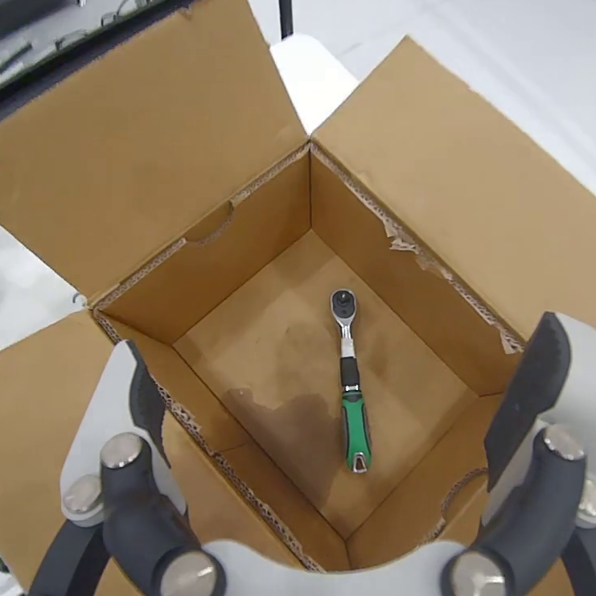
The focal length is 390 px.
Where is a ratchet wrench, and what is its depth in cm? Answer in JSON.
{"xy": [352, 391], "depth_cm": 41.8}
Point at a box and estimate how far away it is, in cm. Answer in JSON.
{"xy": [88, 158], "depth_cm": 25.1}
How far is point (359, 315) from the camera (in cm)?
46.0
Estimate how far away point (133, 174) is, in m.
0.271
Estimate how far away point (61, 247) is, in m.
0.264
